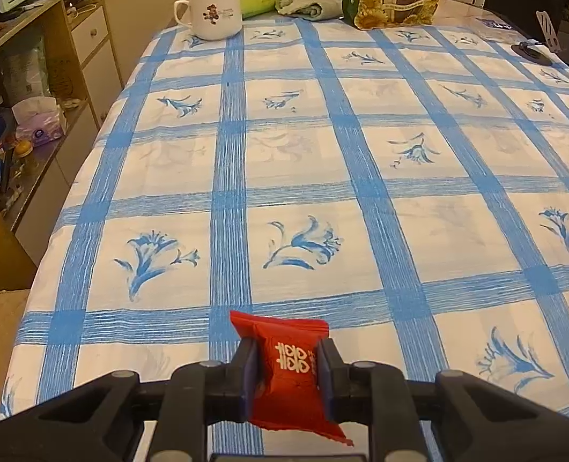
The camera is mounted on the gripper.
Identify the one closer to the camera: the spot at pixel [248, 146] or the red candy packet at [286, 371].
The red candy packet at [286, 371] is closer.
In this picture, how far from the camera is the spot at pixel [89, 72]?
Roughly 44.1 in.
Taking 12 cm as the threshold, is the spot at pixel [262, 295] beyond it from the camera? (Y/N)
Y
